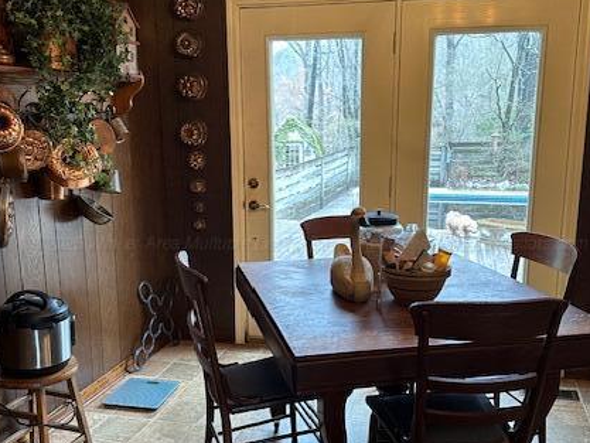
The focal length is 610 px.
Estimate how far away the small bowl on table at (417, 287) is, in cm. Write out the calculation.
Opposite edges: (384, 276), (450, 275)
Real size ≈ 23.3 cm
Size in the image = √((450 - 384)² + (276 - 275)²) = 66 px
Distance from the camera = focal length × real size / size in the image = 610 × 23.3 / 66 = 215.3 cm
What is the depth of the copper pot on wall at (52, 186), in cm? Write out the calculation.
Opposite edges: (34, 171), (63, 200)
Real size ≈ 17.8 cm
Size in the image = √((63 - 34)² + (200 - 171)²) = 41 px
Distance from the camera = focal length × real size / size in the image = 610 × 17.8 / 41 = 264.8 cm
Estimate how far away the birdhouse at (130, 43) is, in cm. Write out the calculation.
Opposite edges: (129, 8), (130, 80)
Real size ≈ 36.5 cm
Size in the image = √((130 - 129)² + (80 - 8)²) = 72 px
Distance from the camera = focal length × real size / size in the image = 610 × 36.5 / 72 = 309.2 cm
